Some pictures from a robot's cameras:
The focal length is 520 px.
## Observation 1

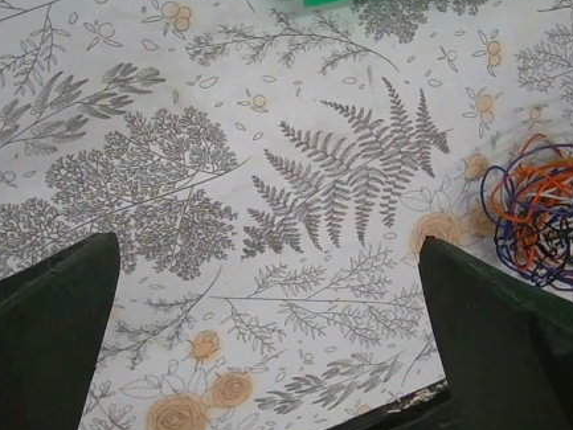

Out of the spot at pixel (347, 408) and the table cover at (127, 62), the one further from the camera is the spot at pixel (347, 408).
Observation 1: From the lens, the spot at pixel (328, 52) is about 31.2cm away.
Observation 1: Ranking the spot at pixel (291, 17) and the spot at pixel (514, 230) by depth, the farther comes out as the spot at pixel (514, 230).
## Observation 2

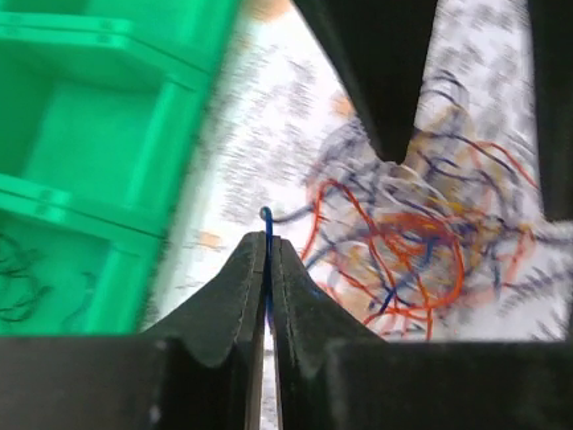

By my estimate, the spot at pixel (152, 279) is 37.9cm from the camera.
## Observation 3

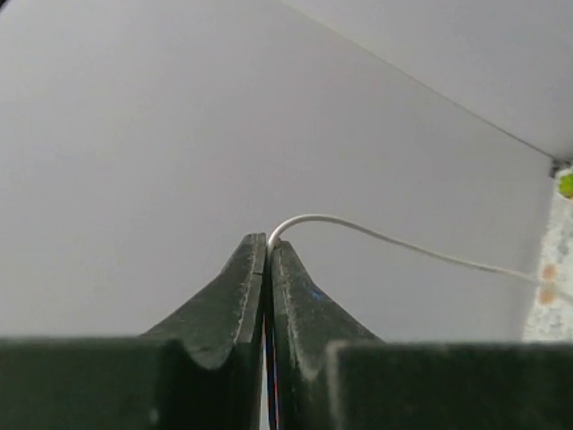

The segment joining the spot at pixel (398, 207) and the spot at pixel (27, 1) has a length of 67.2cm.
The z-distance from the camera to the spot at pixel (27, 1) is 75.6cm.
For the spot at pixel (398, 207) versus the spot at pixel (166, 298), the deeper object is the spot at pixel (398, 207).
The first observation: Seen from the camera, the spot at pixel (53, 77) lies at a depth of 27.6cm.
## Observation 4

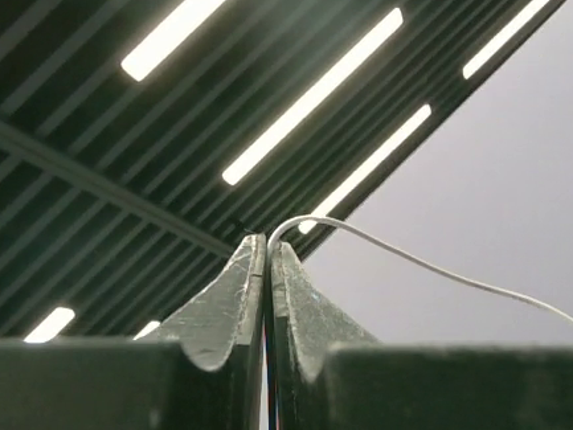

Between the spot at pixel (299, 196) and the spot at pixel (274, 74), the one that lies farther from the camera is the spot at pixel (299, 196).
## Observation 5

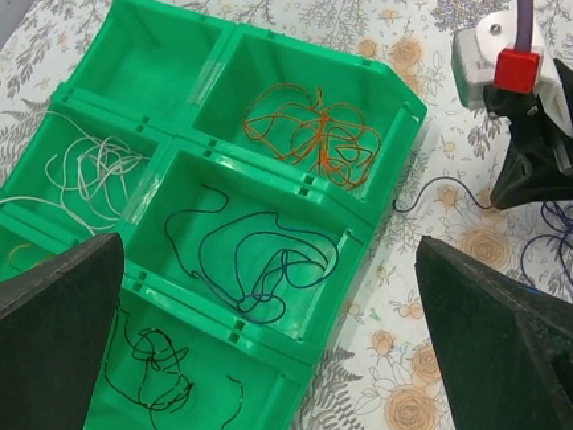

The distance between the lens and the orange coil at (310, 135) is 49.8cm.
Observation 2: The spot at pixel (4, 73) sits 40.1cm from the camera.
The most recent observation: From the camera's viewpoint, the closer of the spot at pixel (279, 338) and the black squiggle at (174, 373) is the spot at pixel (279, 338).
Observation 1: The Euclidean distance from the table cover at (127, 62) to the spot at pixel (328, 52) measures 11.9cm.
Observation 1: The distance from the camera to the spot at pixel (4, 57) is 26.7cm.
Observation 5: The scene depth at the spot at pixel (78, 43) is 59.4cm.
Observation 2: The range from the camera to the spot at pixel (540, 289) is 29.7cm.
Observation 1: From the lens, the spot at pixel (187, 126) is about 30.2cm away.
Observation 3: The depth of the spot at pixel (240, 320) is 8.6cm.
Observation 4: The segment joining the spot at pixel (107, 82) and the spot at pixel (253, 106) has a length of 69.7cm.
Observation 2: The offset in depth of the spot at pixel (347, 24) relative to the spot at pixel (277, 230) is -21.2cm.
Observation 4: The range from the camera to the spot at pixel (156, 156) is 208.2cm.
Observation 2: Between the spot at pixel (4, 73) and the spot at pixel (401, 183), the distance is 32.0cm.
